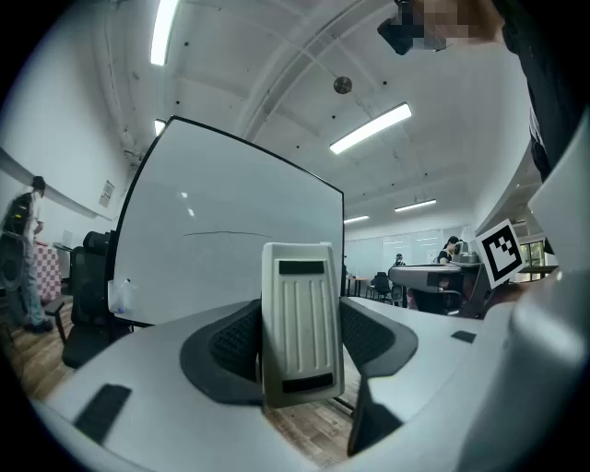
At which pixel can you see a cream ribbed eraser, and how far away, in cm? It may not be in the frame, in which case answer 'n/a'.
(297, 323), 7.7cm
